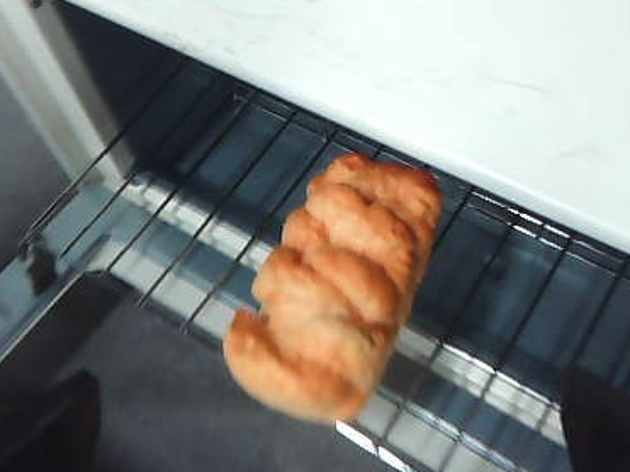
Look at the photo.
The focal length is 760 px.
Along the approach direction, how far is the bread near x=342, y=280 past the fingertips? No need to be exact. About 13 cm.
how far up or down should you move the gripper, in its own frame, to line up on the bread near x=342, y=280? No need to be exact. 4 cm down.
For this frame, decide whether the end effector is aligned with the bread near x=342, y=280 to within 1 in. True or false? False.
